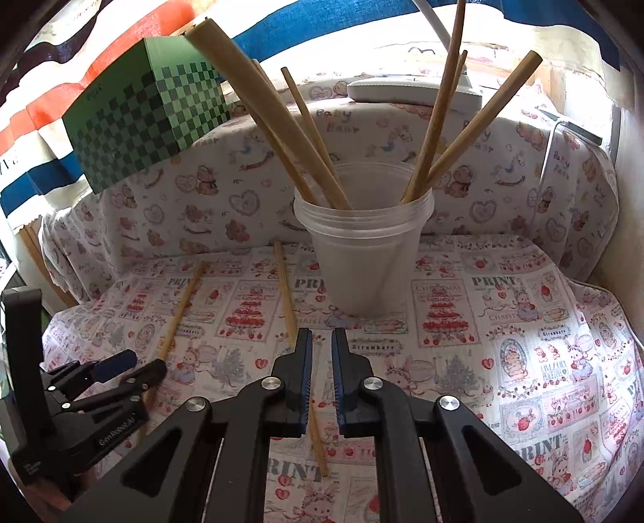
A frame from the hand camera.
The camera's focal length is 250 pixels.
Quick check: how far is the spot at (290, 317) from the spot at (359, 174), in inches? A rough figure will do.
about 5 in

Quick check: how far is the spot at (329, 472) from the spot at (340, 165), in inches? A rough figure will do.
about 9 in

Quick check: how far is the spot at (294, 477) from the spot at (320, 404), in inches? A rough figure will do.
about 2 in

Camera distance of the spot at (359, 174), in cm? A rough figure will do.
about 20 cm

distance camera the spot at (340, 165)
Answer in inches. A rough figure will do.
about 8 in

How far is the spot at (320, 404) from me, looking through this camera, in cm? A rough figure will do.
about 15 cm

